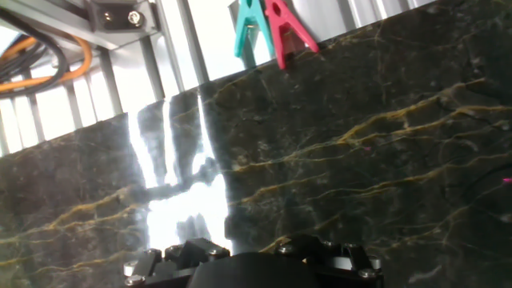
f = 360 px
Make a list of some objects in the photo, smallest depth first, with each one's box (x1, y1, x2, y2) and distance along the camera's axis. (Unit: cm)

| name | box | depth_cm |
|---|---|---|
| red plastic clothespin | [265, 0, 319, 70] | 26.0 |
| teal plastic clothespin | [234, 0, 274, 57] | 26.6 |

